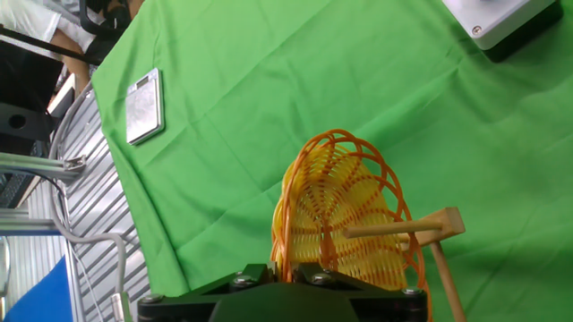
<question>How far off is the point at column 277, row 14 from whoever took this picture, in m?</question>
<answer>0.596 meters</answer>
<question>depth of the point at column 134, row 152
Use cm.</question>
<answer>78.6 centimeters</answer>
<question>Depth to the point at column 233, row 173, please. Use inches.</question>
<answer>23.9 inches</answer>
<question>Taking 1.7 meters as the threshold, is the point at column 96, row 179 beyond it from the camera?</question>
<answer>no</answer>
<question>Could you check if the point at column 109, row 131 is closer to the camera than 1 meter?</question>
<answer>yes</answer>
